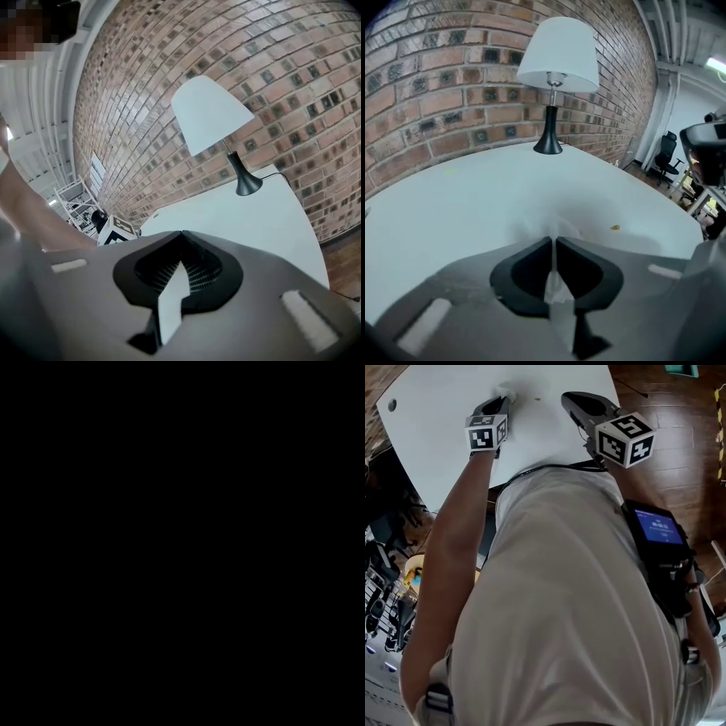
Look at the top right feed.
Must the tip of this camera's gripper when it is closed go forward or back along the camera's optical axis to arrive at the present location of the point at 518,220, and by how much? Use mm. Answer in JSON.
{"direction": "forward", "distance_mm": 24}

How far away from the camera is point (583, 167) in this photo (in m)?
0.262

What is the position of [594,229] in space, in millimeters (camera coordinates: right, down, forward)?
(65, 65, 123)

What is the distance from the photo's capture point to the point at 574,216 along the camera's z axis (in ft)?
0.464

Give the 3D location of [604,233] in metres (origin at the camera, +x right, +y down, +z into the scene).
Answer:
(0.076, 0.069, 0.119)

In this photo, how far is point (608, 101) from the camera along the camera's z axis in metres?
0.551

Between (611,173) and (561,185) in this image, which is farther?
(611,173)

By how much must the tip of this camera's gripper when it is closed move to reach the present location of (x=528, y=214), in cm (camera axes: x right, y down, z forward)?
(-3.6, -1.1, 3.2)

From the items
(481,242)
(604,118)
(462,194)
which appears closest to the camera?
(481,242)

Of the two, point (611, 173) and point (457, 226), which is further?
point (611, 173)

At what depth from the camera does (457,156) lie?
0.886ft

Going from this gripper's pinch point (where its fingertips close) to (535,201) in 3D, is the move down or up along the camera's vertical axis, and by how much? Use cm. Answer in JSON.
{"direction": "up", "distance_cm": 2.4}

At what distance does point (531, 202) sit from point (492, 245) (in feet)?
0.258

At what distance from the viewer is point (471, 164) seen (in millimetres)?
242

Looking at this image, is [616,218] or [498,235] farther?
[616,218]

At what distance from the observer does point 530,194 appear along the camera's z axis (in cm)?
17.3

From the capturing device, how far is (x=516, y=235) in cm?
11.6

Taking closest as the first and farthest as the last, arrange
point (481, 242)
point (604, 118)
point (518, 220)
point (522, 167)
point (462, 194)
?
point (481, 242) < point (518, 220) < point (462, 194) < point (522, 167) < point (604, 118)

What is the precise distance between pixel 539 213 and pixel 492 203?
73mm

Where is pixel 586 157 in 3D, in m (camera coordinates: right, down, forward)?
(0.130, -0.073, 0.320)

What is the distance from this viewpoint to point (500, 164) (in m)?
0.247

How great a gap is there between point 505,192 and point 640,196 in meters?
0.270

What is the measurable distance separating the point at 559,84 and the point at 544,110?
0.140 meters

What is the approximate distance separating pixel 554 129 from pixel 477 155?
0.785 ft

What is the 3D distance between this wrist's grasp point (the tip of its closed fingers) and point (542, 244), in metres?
0.024

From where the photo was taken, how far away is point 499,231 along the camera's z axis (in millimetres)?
117

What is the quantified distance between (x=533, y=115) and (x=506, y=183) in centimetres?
29.3
